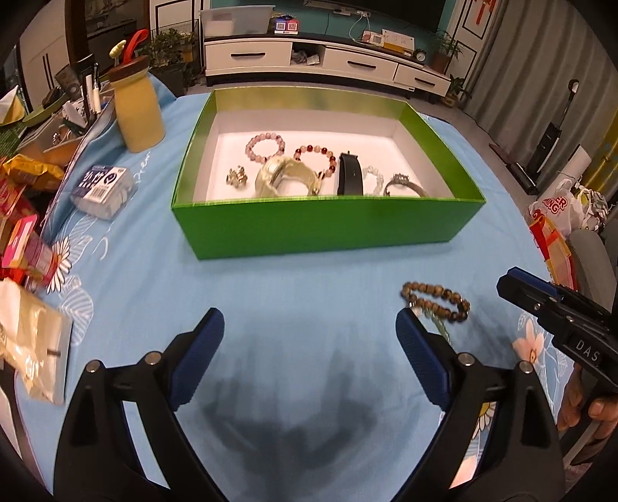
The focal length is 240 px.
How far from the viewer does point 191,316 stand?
166mm

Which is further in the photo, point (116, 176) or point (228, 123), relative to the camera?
point (228, 123)

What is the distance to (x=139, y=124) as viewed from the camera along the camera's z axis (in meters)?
0.236

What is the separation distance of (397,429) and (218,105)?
394 mm

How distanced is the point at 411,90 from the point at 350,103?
6.242 ft

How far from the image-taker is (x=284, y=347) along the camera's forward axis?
0.165 metres

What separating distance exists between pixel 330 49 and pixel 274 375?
6.022 ft

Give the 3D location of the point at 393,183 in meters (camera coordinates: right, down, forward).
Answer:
(0.106, -0.077, 0.277)

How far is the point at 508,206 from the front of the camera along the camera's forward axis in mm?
320

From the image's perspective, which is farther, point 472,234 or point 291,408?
point 472,234

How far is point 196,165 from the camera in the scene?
7.40 inches

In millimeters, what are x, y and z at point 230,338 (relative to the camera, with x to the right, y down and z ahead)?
(-59, 71, 162)

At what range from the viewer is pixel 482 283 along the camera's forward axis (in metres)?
0.220

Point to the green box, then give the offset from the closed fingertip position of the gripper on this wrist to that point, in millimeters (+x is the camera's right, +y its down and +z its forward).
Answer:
(325, 228), offset (13, -47, 50)

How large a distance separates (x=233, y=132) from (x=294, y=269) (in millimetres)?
221

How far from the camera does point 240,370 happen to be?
151 mm

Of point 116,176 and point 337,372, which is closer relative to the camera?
point 337,372

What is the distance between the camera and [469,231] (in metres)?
0.262

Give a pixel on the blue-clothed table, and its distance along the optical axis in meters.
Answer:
(309, 278), 0.199 meters
